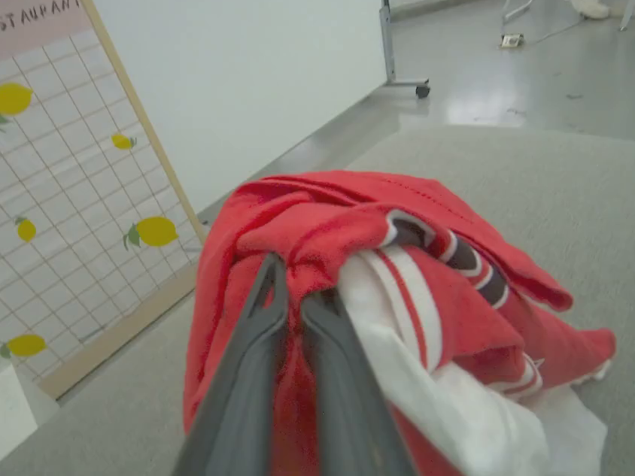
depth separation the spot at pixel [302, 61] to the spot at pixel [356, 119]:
0.37 meters
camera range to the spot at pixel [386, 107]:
1.63 meters
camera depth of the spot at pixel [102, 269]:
0.74 meters
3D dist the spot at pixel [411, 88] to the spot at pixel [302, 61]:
0.68 meters
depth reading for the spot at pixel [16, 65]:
0.54 meters
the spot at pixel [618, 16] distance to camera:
1.90 meters
